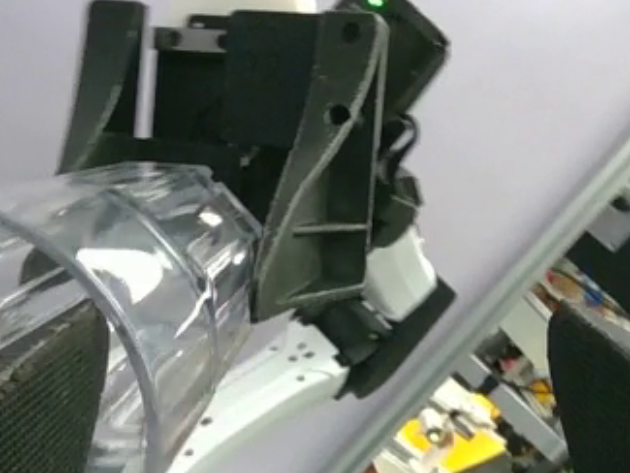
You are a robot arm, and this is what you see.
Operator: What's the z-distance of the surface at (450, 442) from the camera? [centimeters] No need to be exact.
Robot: 144 centimeters or so.
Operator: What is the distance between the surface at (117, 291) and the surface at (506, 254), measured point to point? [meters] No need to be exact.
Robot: Around 0.71 meters.
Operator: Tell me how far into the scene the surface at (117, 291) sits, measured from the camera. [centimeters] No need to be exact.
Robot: I'd estimate 15 centimeters.
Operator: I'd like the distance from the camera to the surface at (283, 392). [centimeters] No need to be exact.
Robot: The camera is 59 centimeters from the surface at (283, 392).
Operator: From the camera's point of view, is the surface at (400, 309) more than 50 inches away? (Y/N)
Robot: N
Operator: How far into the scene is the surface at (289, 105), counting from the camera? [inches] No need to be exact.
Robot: I'd estimate 11 inches.
